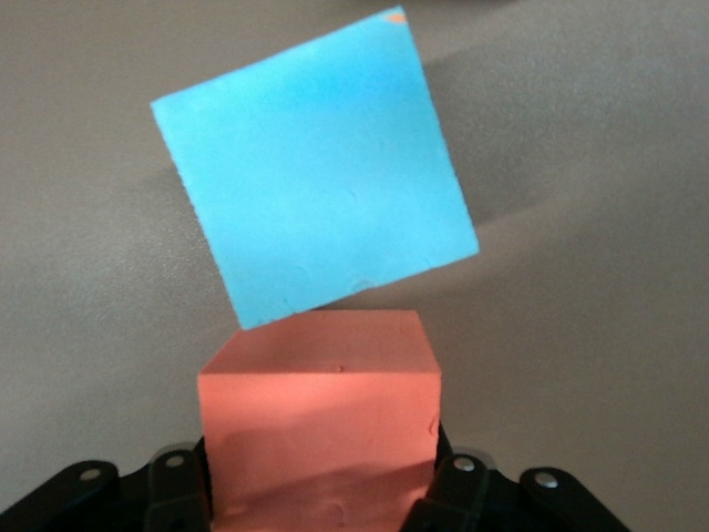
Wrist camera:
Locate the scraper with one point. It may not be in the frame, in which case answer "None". None
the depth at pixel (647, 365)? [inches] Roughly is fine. 7 inches
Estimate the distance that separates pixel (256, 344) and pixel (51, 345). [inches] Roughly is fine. 4 inches
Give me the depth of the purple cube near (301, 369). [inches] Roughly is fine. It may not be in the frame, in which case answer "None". None
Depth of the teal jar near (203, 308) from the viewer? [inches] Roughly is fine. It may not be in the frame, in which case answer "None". None
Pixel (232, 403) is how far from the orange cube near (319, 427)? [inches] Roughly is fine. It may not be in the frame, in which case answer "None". 1 inch
